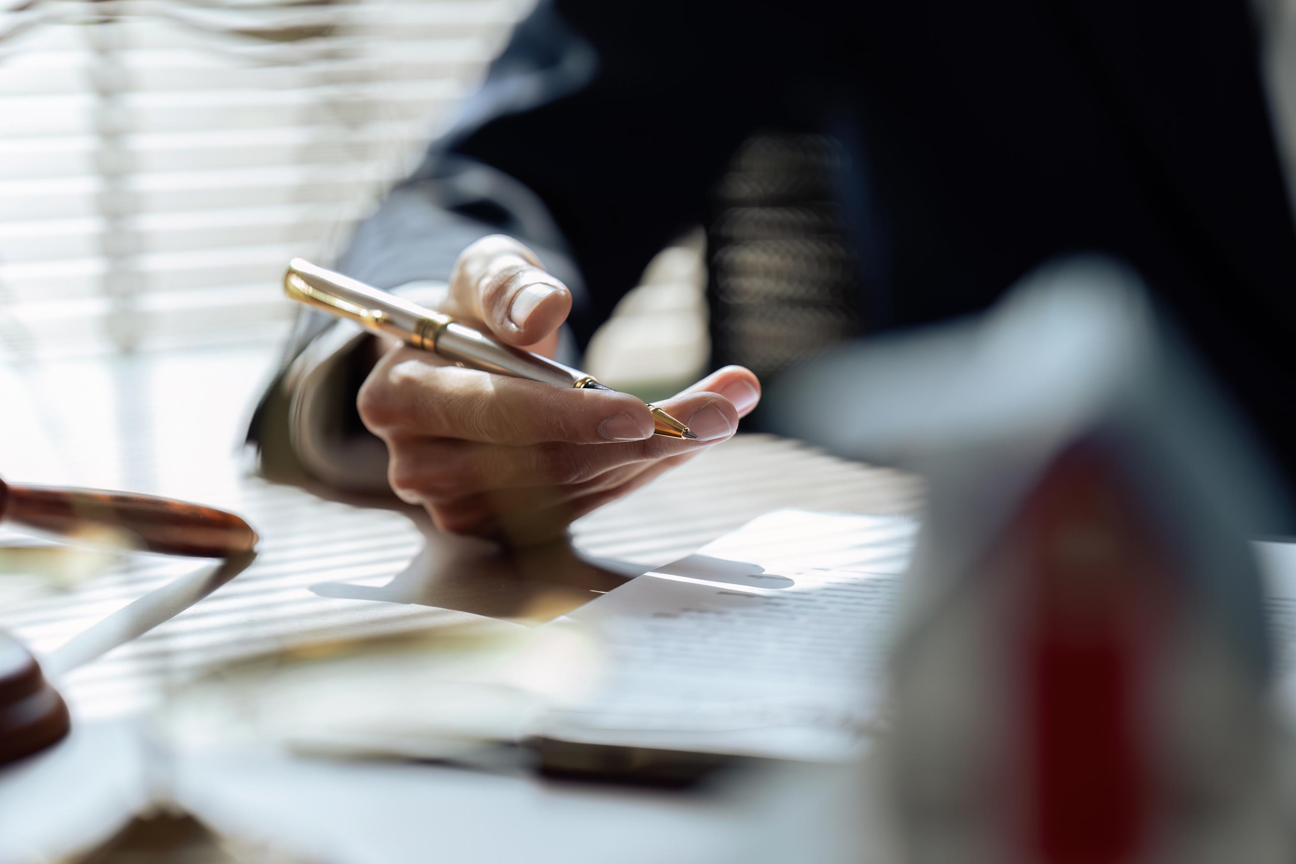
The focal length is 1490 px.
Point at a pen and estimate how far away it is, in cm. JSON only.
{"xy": [439, 336], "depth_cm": 52.1}
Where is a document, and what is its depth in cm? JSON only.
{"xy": [748, 643], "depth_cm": 39.7}
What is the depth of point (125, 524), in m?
0.477
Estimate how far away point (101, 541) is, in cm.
49.5
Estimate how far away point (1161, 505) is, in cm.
24.1
